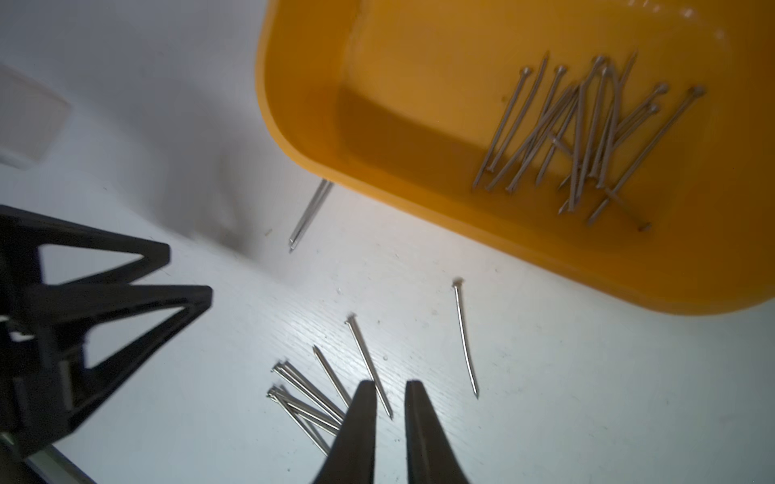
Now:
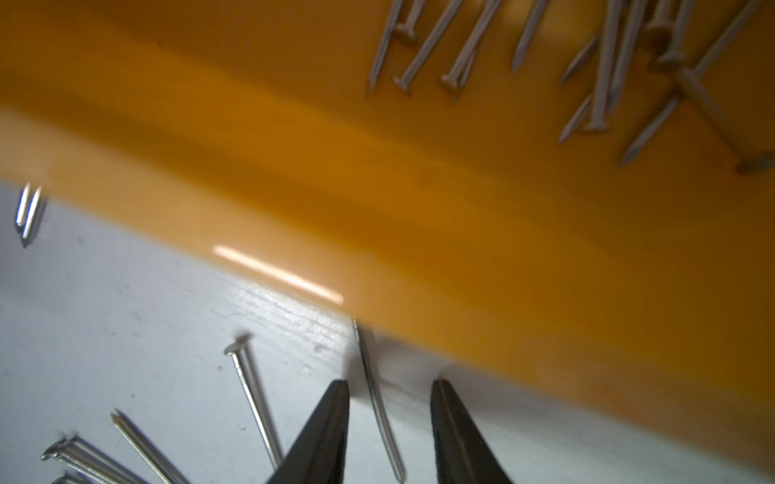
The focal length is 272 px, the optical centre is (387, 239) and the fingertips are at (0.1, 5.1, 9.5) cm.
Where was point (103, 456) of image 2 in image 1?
[299, 375]
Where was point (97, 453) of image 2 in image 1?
[296, 373]
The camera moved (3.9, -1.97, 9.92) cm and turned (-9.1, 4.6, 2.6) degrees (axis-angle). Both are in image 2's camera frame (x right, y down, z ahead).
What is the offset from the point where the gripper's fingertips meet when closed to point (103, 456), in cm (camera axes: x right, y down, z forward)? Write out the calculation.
Same point in image 1: (299, 375)
Lens distortion: small
Without the rotation = (299, 375) rotated by (9.1, -4.6, -2.6) degrees = (286, 332)
Parallax in x = 286 - 103 = 183 px
Pixels from centre = 286 - 387 = -101 px
Depth = (focal length * move right - pixels from centre * move ahead) / parallax = (272 * 3.9 - (-101) * 9.92) / 183 = (1060.8 - (-1001.92)) / 183 = 2062.72 / 183 = 11.3 cm
Right of the camera ≈ -11.8 cm
Down from the camera ≈ 8.4 cm
Offset = (right, down, depth) - fingertips = (-11.8, 8.4, 11.3) - (0.1, 5.1, 9.5) = (-11.9, 3.3, 1.8) cm
Between the fingers? no
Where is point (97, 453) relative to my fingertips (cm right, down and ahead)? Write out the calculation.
Same point in image 1: (296, 373)
Lens distortion: small
Without the rotation = (296, 373) rotated by (9.1, -4.6, -2.6) degrees = (283, 330)
Parallax in x = 283 - 97 = 186 px
Pixels from centre = 283 - 387 = -104 px
Depth = (focal length * move right - pixels from centre * move ahead) / parallax = (272 * 3.9 - (-104) * 9.92) / 186 = (1060.8 - (-1031.68)) / 186 = 2092.48 / 186 = 11.2 cm
Right of the camera ≈ -12.0 cm
Down from the camera ≈ 8.2 cm
Offset = (right, down, depth) - fingertips = (-12.0, 8.2, 11.2) - (0.1, 5.1, 9.5) = (-12.1, 3.1, 1.7) cm
Between the fingers? no
